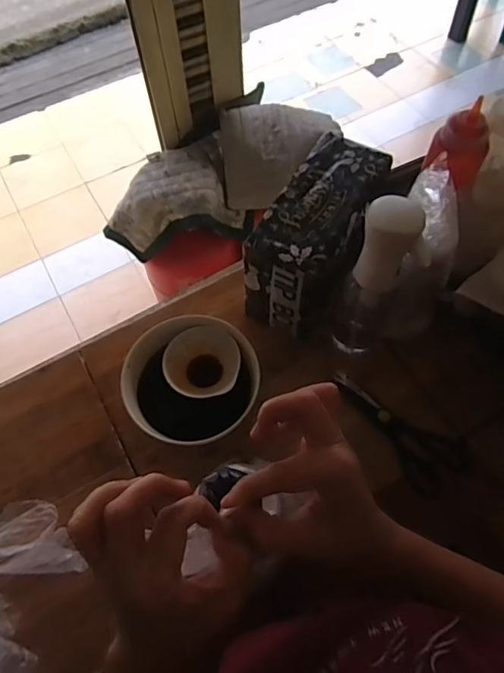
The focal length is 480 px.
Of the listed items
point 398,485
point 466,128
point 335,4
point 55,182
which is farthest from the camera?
point 335,4

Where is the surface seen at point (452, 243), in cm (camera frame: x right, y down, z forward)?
(22.2, -10.3, 53.2)

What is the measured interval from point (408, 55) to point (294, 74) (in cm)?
64.1

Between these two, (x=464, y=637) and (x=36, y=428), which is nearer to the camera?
(x=464, y=637)

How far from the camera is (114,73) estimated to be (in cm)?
228.8

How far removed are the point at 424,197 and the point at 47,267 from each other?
60.88 inches

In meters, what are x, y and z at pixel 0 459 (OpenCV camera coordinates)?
(-0.340, 0.166, 0.652)

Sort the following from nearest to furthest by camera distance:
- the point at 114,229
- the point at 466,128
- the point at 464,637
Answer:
the point at 464,637 → the point at 466,128 → the point at 114,229

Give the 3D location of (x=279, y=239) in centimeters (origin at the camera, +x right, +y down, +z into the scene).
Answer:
(3.4, -12.0, 59.7)

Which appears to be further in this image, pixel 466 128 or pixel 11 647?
pixel 466 128

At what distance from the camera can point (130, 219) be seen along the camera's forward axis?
1.255 metres

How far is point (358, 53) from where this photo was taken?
233.6cm

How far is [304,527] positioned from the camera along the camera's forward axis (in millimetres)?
316

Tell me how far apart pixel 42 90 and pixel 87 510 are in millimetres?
2512

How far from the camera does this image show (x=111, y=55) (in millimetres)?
2361

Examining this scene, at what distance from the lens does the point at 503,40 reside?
2.325 meters

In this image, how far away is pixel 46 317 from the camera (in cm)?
169.7

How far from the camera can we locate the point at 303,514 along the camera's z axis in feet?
1.033

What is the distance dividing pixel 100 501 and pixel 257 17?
2.815 metres

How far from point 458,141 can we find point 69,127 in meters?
1.988

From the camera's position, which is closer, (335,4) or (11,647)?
(11,647)

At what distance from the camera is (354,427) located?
691 mm

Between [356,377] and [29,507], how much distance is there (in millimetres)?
466
